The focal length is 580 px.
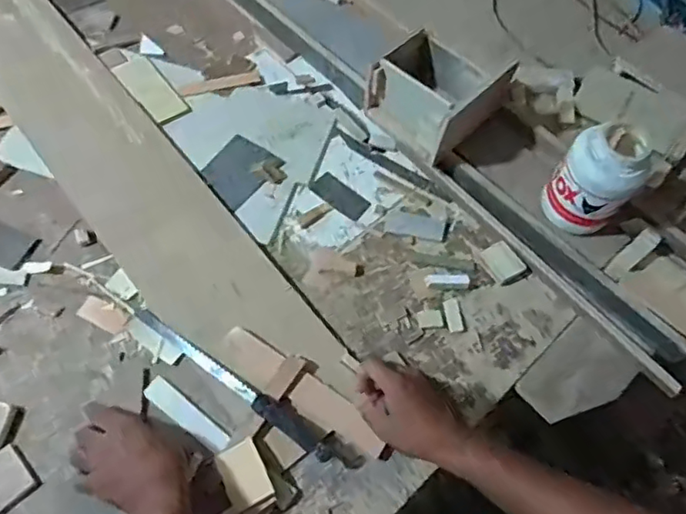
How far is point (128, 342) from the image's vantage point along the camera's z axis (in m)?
0.74

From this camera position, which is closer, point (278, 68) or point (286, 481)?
point (286, 481)

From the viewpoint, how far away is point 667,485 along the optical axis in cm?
120.3

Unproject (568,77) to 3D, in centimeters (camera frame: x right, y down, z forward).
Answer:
(37.4, -29.8, 95.8)

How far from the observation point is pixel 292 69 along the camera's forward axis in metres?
0.97

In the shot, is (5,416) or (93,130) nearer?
(5,416)

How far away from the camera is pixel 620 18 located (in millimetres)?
1046

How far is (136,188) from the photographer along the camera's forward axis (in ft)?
2.72

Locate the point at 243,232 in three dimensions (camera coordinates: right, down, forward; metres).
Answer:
(-0.135, -0.033, 0.797)

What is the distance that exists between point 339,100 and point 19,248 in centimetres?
51.1

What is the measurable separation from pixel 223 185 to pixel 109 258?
188 mm

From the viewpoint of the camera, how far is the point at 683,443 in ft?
5.12

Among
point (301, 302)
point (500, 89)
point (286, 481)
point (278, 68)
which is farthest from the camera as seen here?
point (278, 68)

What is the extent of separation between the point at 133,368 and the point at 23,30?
608 mm

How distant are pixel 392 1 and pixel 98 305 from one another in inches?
56.35

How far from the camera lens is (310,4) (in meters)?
1.00

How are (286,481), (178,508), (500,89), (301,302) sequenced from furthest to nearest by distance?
(500,89)
(301,302)
(286,481)
(178,508)

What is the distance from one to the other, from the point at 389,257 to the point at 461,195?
0.15 meters

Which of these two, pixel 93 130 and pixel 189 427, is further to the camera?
pixel 93 130

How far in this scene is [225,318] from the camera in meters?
0.74

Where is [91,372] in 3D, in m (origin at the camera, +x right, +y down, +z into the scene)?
(-0.309, 0.141, 0.720)

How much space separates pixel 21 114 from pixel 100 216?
230 mm

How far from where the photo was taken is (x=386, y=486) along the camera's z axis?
0.68m
